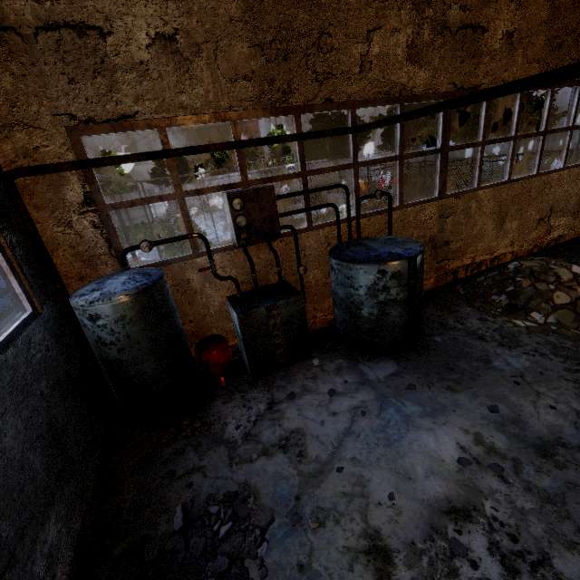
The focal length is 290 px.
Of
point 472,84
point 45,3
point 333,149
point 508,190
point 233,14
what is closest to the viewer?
point 45,3

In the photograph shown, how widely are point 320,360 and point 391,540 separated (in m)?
3.45

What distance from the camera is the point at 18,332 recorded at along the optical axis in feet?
12.1

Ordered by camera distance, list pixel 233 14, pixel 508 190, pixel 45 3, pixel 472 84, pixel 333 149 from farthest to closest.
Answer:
pixel 333 149 → pixel 508 190 → pixel 472 84 → pixel 233 14 → pixel 45 3

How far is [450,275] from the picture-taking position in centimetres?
902

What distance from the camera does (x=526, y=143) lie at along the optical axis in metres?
16.4

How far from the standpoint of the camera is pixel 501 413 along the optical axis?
4613mm

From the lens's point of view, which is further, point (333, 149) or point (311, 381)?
point (333, 149)

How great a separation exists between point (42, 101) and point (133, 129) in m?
1.20

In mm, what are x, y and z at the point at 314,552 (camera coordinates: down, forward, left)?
(3013, 3330, -276)

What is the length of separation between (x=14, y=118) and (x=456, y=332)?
8972 millimetres

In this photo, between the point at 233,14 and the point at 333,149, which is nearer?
the point at 233,14

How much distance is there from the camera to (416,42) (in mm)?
6215

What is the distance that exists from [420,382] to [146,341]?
193 inches

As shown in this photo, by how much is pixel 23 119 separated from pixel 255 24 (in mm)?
3997

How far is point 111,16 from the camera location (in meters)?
4.30

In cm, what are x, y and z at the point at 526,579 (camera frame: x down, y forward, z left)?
(288, 289, -236)

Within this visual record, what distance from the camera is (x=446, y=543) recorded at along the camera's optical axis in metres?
3.23

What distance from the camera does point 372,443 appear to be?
446 cm

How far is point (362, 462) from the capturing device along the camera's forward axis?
421 cm

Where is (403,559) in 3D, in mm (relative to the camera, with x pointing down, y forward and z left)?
(2936, 3158, -1239)

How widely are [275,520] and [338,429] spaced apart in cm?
160

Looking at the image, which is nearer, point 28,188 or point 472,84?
point 28,188
